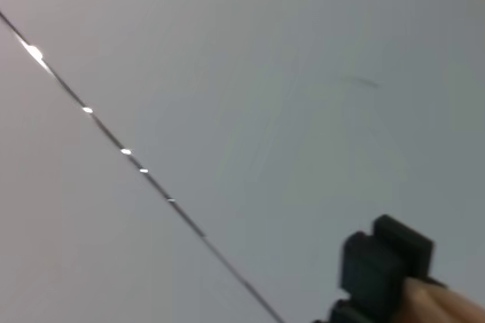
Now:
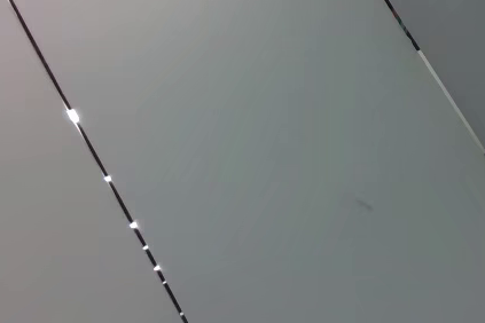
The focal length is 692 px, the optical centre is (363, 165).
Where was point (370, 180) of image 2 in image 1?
[369, 54]
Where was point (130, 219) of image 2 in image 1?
[120, 146]
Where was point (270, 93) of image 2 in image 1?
out of view
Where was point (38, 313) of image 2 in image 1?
[52, 263]
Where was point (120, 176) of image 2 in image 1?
[98, 105]
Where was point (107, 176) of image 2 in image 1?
[86, 108]
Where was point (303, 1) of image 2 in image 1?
out of view
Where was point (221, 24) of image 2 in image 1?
out of view
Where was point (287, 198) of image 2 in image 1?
[282, 93]
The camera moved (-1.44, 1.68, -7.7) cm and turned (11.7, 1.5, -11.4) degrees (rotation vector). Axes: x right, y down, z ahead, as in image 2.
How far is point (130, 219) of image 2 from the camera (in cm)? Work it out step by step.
Same point in image 1: (120, 146)
Lens distortion: small
Corrected for the turn = (120, 146) rotated by (-11.7, -1.5, 11.4) degrees = (92, 237)
Disparity in x = 92 - 130 = -38 px
Pixels from centre = 92 - 363 = -271 px
Depth = (focal length * move right - pixels from centre * move ahead) / disparity = (692 * (-1.44) - (-271) * (-7.7)) / (-38) = (-996.48 - 2086.7) / (-38) = -3083.18 / (-38) = 81.1 cm
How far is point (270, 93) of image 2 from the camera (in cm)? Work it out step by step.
Same point in image 1: out of view, so can't triangulate
Estimated depth: about 88.4 cm
